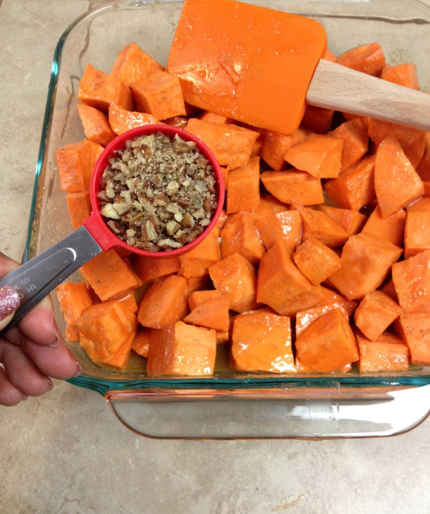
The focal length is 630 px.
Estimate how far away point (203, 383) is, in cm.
30.8
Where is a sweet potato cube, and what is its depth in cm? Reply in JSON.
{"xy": [395, 178], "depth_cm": 33.9}
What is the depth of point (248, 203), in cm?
35.2
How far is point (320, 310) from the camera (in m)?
0.336
